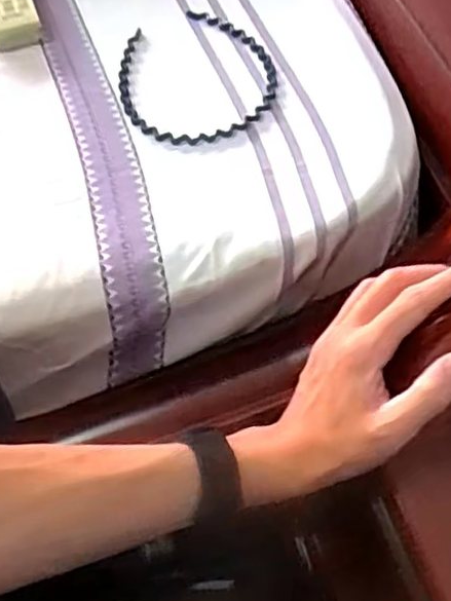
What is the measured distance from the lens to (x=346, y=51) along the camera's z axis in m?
1.060

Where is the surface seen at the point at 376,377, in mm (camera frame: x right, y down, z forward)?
(86, 44, 406)

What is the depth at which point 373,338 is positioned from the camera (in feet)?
1.337

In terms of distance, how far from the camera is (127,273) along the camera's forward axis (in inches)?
19.08

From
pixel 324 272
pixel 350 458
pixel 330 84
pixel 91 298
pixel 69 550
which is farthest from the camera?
pixel 330 84

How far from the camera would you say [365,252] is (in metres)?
0.538

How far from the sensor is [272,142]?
0.550m

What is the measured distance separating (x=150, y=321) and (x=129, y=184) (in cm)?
10.3

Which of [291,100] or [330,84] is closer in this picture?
[291,100]

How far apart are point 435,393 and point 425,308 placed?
0.173 ft

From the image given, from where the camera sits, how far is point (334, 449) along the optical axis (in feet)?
1.337

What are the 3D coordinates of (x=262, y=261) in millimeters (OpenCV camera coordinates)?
(25, -26, 492)

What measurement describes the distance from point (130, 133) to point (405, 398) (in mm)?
300

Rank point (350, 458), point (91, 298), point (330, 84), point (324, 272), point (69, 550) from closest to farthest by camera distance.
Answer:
point (69, 550), point (350, 458), point (91, 298), point (324, 272), point (330, 84)

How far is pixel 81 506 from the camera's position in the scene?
1.153 ft

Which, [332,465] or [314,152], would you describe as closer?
[332,465]

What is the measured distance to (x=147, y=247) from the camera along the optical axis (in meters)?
0.500

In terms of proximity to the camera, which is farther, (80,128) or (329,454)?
(80,128)

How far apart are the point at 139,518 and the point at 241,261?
0.191 meters

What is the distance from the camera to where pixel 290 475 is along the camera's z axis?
0.416 meters

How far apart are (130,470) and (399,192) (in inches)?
10.77

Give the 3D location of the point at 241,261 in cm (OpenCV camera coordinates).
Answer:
(1.1, -2.6, 48.7)

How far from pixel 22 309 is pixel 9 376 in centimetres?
5.8
